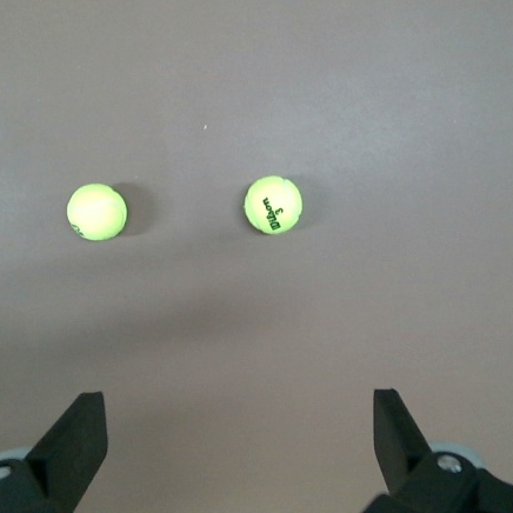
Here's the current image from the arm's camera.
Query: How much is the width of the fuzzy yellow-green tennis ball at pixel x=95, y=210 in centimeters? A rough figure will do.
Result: 7 centimetres
